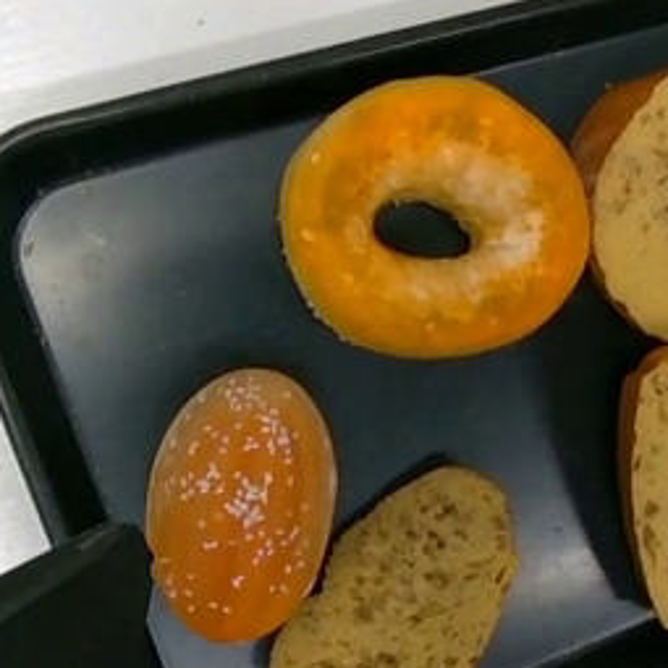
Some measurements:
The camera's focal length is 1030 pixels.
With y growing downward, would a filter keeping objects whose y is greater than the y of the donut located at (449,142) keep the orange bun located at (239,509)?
Yes
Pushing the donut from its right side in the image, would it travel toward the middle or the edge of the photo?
The middle
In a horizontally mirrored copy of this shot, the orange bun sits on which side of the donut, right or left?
Right
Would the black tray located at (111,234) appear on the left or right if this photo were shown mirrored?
Right
